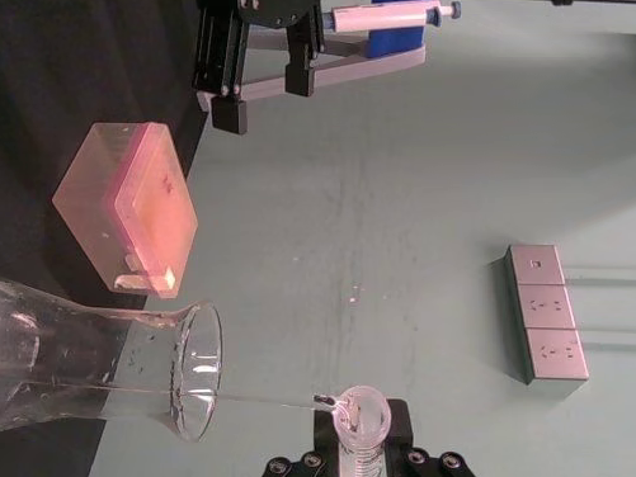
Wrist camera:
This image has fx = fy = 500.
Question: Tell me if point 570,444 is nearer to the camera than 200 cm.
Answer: yes

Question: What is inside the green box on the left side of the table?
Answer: The box is pinkish, not green.

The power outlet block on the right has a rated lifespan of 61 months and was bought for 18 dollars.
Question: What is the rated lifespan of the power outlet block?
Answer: The power outlet block has a rated lifespan of 61 months.

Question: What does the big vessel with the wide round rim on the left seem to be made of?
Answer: It seems to be made of clear glass.

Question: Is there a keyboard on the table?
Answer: No, there isn't one.

